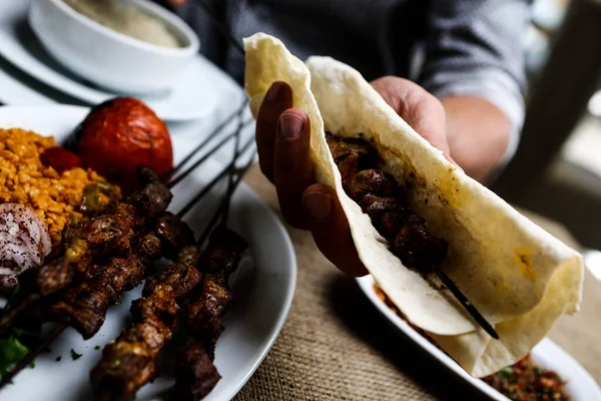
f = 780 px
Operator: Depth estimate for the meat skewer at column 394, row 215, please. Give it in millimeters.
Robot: ~421mm
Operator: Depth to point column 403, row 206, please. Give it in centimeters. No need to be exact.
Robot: ~44cm
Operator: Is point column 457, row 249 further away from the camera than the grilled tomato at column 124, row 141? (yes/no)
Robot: no
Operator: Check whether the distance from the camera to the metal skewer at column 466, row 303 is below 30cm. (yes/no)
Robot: no
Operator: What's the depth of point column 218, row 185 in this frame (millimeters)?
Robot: ~526mm
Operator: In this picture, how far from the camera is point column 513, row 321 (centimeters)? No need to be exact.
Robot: ~39cm
